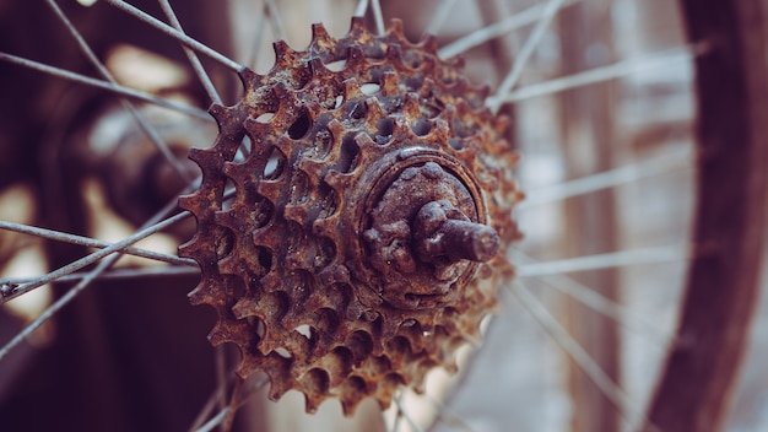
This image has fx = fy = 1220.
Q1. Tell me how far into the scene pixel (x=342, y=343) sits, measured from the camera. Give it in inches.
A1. The depth is 13.8 in.

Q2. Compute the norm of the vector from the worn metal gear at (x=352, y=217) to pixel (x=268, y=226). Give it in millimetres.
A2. Approximately 24 mm.

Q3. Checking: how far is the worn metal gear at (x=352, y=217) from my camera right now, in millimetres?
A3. I'd estimate 340 mm.

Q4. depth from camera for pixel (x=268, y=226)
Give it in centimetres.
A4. 34.0 cm.

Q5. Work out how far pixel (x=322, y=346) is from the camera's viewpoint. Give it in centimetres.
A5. 35.0 cm from the camera.

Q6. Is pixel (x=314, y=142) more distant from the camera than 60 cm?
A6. No.

